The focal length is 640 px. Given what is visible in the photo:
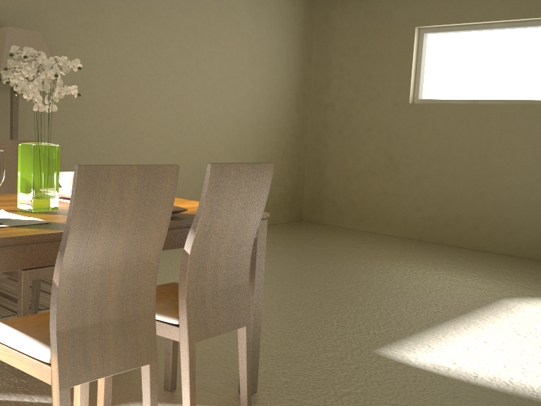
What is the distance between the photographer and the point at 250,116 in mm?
7349

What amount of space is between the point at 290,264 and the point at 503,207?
8.39 feet

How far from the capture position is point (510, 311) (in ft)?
14.7

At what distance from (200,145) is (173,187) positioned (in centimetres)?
493

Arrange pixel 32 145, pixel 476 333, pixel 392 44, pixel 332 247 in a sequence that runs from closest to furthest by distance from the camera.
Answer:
pixel 32 145, pixel 476 333, pixel 332 247, pixel 392 44

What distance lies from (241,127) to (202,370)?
4.55 metres

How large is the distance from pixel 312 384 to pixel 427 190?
4.70 metres

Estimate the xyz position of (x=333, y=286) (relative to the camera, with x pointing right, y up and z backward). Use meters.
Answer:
(0.47, -0.63, -4.86)

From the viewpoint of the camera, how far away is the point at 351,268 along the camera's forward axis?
5.60 metres

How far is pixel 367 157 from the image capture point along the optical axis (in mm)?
7723

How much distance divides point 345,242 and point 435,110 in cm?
176

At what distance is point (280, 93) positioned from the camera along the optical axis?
7.72 metres

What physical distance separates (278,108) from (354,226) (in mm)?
1713

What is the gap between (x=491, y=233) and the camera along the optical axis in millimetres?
6845

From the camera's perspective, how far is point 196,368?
3.02m

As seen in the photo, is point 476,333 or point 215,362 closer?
point 215,362

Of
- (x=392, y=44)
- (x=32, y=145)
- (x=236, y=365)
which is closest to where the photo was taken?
(x=32, y=145)

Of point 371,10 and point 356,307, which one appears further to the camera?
point 371,10

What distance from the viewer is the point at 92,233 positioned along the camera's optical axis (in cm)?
174

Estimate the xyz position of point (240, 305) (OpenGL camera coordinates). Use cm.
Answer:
(-11, -39, -242)

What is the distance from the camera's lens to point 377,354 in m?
3.42

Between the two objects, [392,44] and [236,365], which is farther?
[392,44]

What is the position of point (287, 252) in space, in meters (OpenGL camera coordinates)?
(0.16, -0.47, -6.15)
